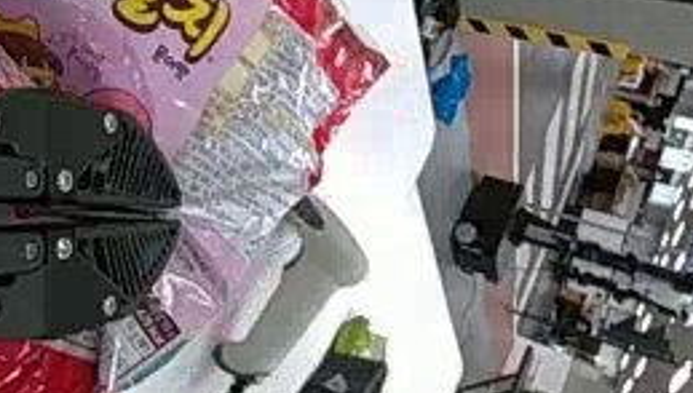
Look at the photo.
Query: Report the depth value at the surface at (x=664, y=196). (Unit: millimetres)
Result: 11878 mm.
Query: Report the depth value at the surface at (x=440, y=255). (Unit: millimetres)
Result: 3753 mm.
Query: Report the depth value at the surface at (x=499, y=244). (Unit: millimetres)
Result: 3720 mm.
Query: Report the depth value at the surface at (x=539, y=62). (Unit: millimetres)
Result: 4699 mm.
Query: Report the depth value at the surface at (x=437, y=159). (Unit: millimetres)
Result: 3199 mm.
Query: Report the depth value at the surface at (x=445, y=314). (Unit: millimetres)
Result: 1355 mm.
